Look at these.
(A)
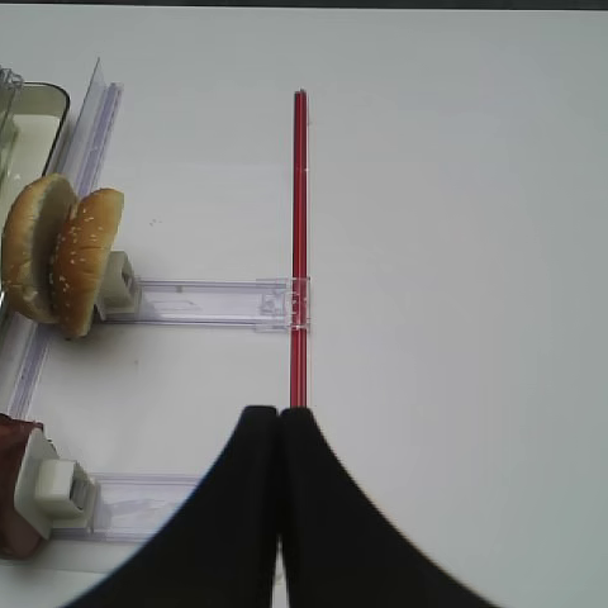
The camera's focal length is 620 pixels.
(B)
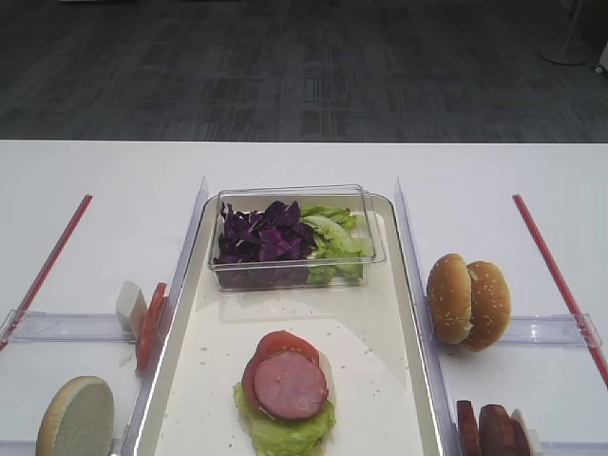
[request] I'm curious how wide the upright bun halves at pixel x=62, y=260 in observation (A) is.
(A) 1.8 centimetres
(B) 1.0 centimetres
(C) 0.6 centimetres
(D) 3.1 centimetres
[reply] (D) 3.1 centimetres
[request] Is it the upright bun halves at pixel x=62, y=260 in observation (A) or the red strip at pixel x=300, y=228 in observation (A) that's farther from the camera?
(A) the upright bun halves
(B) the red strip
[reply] (B) the red strip
